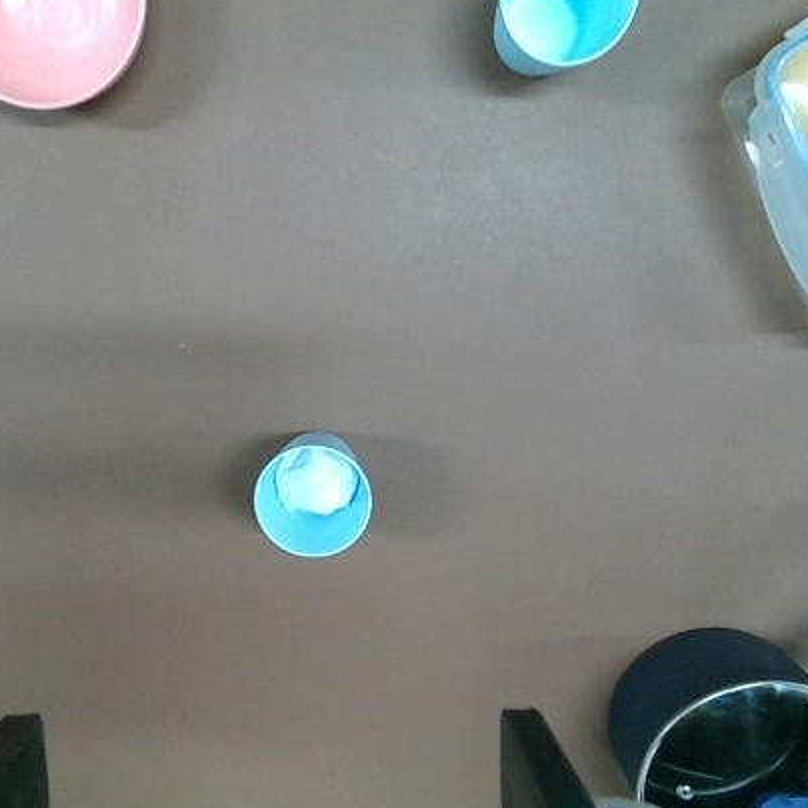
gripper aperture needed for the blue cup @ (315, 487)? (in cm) 8.5 centimeters.
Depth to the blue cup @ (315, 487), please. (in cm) 56.8 centimeters.
